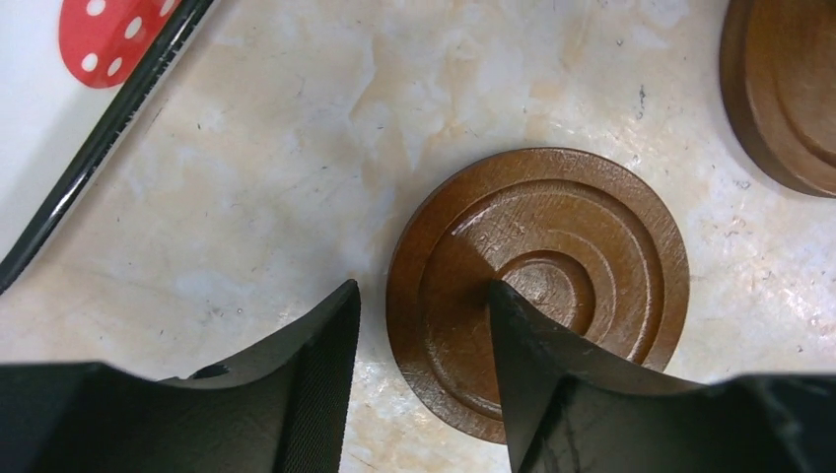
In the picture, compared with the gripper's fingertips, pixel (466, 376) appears lower.
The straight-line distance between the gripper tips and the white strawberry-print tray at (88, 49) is 0.13 m.
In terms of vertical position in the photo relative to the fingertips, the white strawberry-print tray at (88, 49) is further up.
